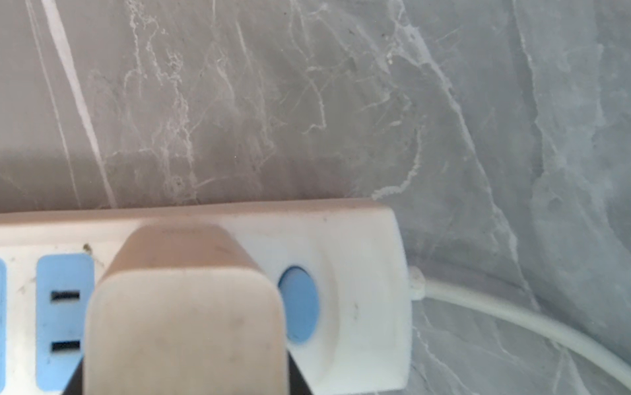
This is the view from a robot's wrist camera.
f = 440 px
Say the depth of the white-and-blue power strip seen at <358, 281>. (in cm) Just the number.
14.5
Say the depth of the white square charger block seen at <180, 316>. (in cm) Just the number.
6.9
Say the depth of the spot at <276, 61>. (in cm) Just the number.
16.5
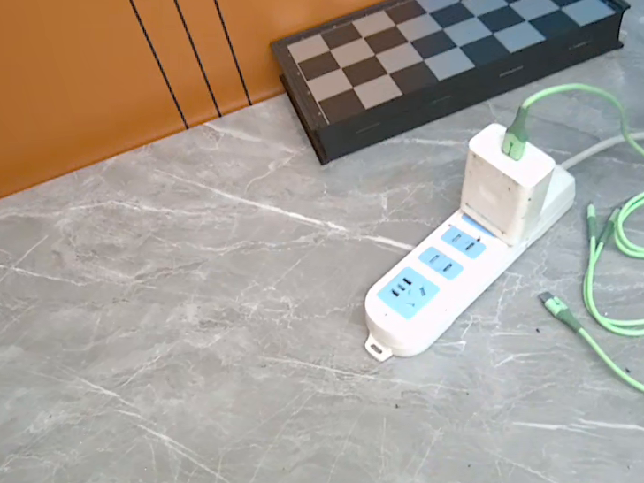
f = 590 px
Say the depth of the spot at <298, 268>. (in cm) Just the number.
48.6
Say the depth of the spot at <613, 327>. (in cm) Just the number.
38.3
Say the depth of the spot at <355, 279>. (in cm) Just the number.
46.4
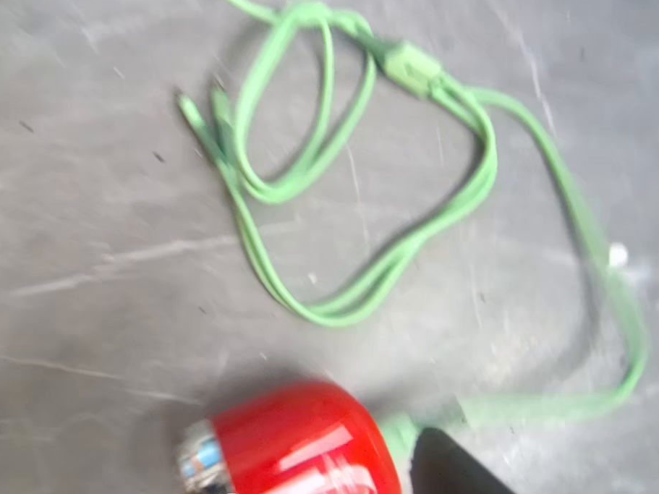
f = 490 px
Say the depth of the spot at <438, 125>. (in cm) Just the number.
24.1
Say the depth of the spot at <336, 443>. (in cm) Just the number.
17.1
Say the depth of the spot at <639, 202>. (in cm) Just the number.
25.9
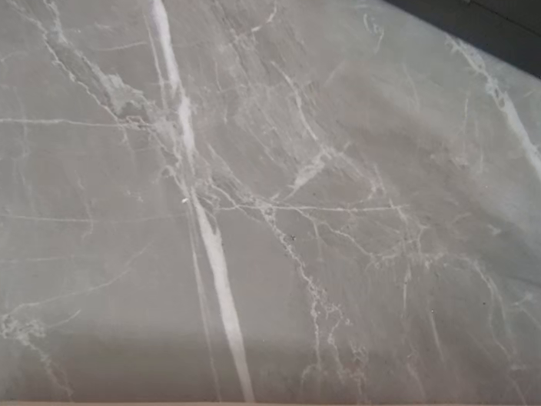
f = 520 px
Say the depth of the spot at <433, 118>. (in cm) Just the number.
18.9
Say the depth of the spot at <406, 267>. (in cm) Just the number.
17.1
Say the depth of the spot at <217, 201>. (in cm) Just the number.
18.6
